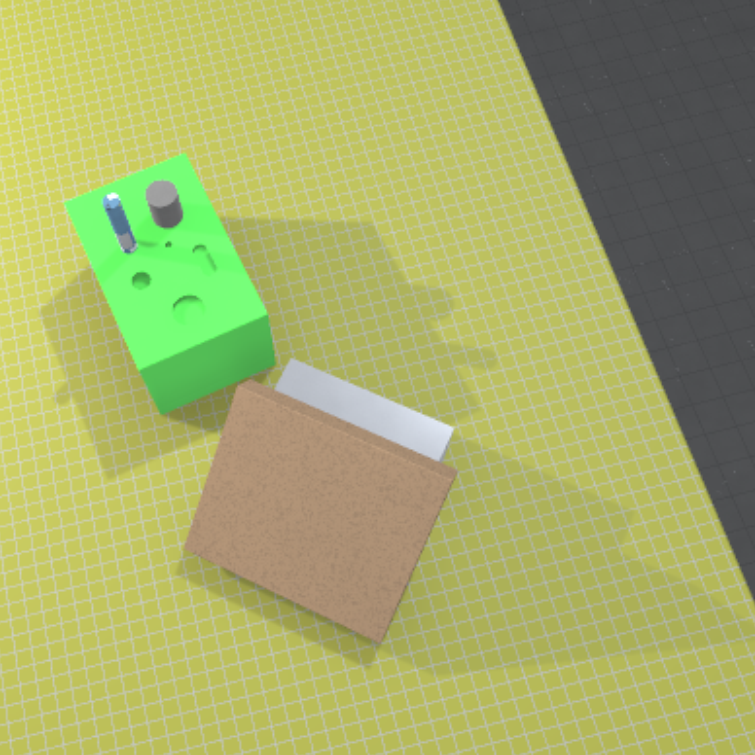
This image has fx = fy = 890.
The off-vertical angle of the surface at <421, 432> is 90 deg.
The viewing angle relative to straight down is 24 deg.
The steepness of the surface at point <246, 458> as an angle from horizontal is 37 deg.
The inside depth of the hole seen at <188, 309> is 0.4 cm.
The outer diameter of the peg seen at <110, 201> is 1.0 cm.
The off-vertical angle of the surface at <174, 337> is 90 deg.
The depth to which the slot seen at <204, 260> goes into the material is 0.3 cm.
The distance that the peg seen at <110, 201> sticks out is 4.6 cm.
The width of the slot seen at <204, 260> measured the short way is 0.9 cm.
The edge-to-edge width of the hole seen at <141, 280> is 1.2 cm.
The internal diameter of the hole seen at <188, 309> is 2.0 cm.
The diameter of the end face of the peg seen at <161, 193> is 1.9 cm.
